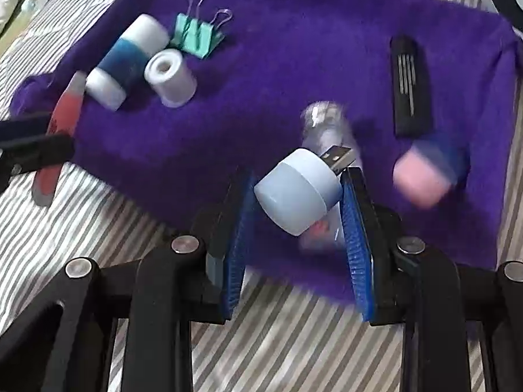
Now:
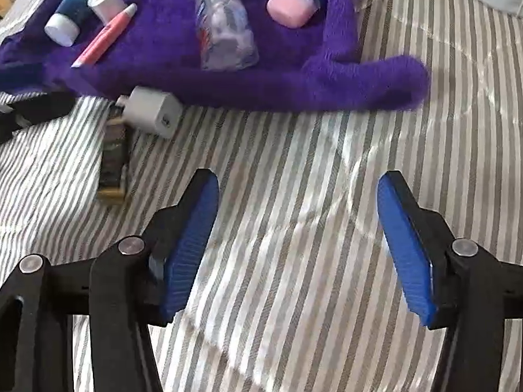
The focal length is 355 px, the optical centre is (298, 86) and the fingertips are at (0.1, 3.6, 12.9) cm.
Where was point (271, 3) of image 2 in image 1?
[398, 170]
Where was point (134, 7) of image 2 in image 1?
[205, 88]
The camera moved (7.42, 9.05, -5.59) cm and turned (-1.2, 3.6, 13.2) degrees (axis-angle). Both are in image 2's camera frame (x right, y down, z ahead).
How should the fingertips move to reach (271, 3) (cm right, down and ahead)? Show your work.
Match in image 1: (398, 170)
Lens distortion: small
Corrected for the turn = (398, 170) rotated by (1.2, -3.6, -13.2) degrees = (389, 139)
Disparity in y = 139 - 3 = 136 px
Pixels from centre = 139 - 86 = 53 px
Depth = (focal length · move down - pixels from centre · move ahead) / disparity = (355 · 9.05 - 53 · (-5.59)) / 136 = (3212.75 - (-296.27)) / 136 = 3509.02 / 136 = 25.8 cm
Right of the camera ≈ -2.0 cm
Down from the camera ≈ -6.2 cm
Offset = (right, down, depth) - fingertips = (-2.0, -6.2, 25.8) - (0.1, 3.6, 12.9) = (-2.1, -9.8, 12.9) cm
Would the fingertips close on that exact spot? no
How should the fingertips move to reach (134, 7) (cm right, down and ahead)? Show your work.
Match in image 1: (205, 88)
Lens distortion: too large to triangulate
Depth by eye ≈ 30.3 cm
Right of the camera ≈ -15.5 cm
Down from the camera ≈ -7.5 cm
Offset = (right, down, depth) - fingertips = (-15.5, -7.5, 30.3) - (0.1, 3.6, 12.9) = (-15.6, -11.1, 17.4) cm
Would the fingertips close on that exact spot? no
